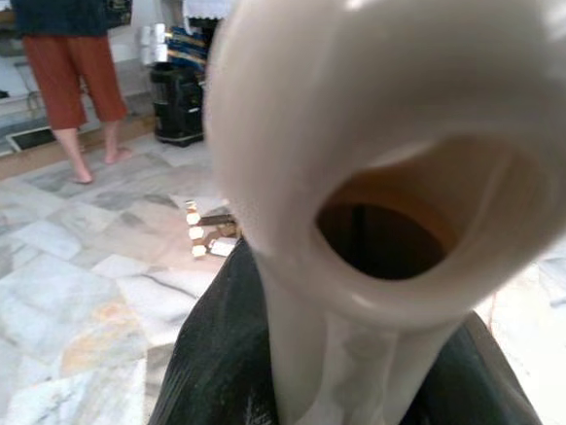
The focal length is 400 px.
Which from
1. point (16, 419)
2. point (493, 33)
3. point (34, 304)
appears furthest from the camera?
point (34, 304)

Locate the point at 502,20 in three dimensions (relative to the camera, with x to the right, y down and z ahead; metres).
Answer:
(0.027, -0.024, 0.048)

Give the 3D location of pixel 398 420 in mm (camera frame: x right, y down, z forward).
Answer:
(18, 32, 61)

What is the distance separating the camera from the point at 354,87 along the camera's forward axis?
5.1 cm

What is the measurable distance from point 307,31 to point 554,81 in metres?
0.032

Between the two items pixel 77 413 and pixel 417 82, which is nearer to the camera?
pixel 417 82

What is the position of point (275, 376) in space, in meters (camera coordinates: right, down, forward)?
(-0.001, 0.025, 0.061)

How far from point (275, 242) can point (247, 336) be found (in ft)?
0.050

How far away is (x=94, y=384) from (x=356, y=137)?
107.0 centimetres

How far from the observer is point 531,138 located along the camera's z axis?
5.3cm

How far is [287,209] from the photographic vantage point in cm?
5.8

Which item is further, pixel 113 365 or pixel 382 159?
pixel 113 365

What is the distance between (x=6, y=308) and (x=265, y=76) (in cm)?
137.5

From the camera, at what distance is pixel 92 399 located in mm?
905

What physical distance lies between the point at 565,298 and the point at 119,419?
3.967ft

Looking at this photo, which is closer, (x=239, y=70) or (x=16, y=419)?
(x=239, y=70)

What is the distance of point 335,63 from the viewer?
0.166ft

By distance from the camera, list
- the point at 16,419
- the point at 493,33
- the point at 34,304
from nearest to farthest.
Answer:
the point at 493,33 → the point at 16,419 → the point at 34,304

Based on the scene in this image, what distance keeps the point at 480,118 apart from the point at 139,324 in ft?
3.790

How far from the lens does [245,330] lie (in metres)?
0.061

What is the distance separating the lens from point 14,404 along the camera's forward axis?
90.1cm

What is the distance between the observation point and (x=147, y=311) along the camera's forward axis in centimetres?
112.1

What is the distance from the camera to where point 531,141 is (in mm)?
53
